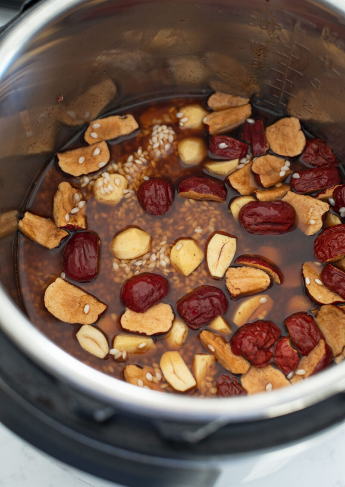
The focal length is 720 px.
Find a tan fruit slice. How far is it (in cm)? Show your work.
Position in the image: (72, 303)
Edges: (45, 292), (99, 314)
Apparent size = sqrt((99 - 45)^2 + (314 - 292)^2) = 58 px
True size ≈ 3.6 cm
Depth = focal length * true size / apparent size = 720 * 3.6 / 58 = 44.7 cm
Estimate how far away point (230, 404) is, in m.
0.33
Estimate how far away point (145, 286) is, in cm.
43.0
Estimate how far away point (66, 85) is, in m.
0.46
